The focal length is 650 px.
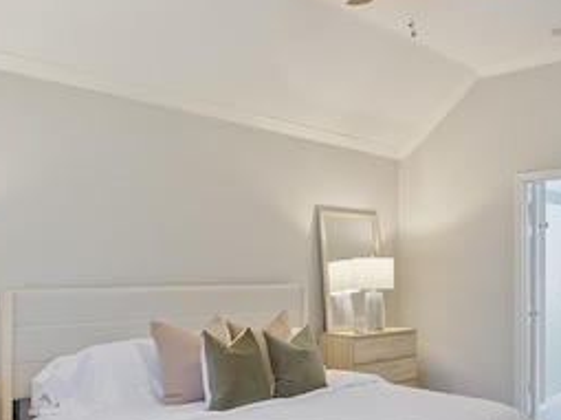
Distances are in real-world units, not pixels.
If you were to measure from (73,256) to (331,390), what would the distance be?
1.74 m

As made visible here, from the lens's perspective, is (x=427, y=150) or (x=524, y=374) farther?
(x=427, y=150)

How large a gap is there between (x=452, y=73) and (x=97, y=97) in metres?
2.75

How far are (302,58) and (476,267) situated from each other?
2.23 m

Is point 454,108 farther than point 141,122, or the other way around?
point 454,108

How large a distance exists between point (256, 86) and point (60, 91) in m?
1.29

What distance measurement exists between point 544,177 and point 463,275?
1120 millimetres

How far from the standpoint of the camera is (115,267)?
4.32 metres

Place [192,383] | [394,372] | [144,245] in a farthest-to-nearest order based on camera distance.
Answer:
[394,372] > [144,245] > [192,383]

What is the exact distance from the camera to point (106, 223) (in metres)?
4.31

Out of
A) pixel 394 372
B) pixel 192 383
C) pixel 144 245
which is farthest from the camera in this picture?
pixel 394 372

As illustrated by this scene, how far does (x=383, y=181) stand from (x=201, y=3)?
2.53m

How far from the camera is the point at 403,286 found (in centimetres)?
593

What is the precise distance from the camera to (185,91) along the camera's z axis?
4690mm

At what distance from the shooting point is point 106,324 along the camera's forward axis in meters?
4.13

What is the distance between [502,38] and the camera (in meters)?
4.64

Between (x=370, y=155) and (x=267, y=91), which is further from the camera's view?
(x=370, y=155)

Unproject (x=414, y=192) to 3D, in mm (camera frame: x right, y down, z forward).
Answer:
(1261, -158, 5946)

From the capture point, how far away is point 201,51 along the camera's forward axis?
4.42 metres

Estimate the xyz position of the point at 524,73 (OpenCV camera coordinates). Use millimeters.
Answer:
(1975, -1098, 5096)

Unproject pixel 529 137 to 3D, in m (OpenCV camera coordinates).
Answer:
(2.00, -0.58, 5.02)

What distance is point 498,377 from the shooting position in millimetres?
5103

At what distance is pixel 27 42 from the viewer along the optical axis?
3983mm
